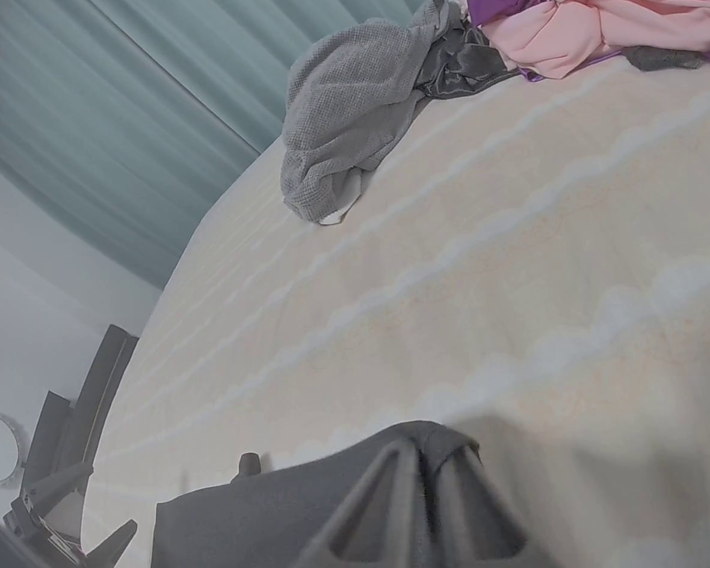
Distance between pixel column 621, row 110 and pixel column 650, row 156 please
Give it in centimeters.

It comes to 4.8 centimeters.

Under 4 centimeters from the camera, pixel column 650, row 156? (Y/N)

N.

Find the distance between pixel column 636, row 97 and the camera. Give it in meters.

That's 0.117 meters.

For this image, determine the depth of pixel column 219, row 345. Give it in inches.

Close to 13.7 inches.

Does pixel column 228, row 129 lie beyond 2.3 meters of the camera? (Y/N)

N.

